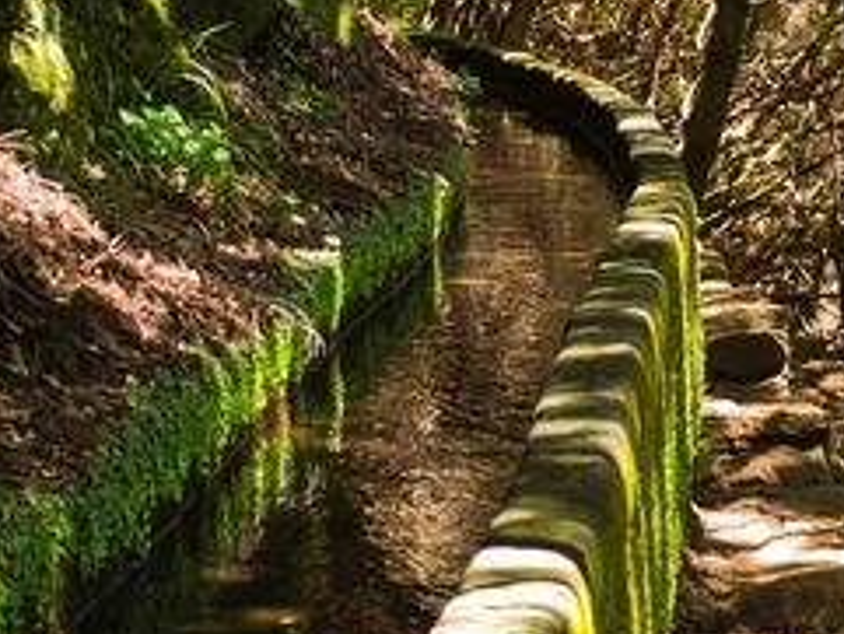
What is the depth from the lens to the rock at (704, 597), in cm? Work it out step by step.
Edge pixels: (706, 559), (706, 633)
True size parallel to the image plane ≈ 26.7 cm
Size in the image = 633 - 559 = 74 px
Focal length ≈ 2030 px
Distance = focal length × true size / size in the image = 2030 × 26.7 / 74 = 732.4 cm
